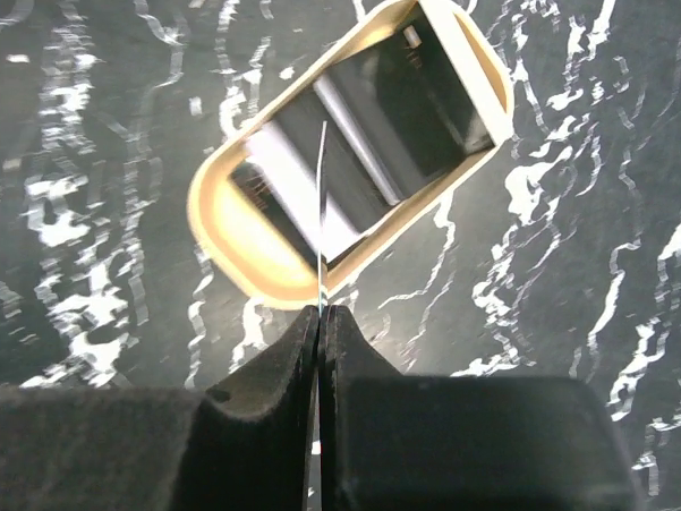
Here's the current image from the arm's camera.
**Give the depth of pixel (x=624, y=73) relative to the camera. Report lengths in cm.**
About 29.5 cm

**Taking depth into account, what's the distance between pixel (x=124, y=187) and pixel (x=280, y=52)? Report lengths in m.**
About 0.128 m

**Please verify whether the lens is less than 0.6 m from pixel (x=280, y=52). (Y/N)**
Y

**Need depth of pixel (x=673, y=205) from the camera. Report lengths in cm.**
About 31.5 cm

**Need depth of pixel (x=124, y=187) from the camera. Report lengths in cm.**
About 27.9 cm

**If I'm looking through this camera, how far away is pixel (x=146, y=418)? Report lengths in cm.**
About 3.2 cm

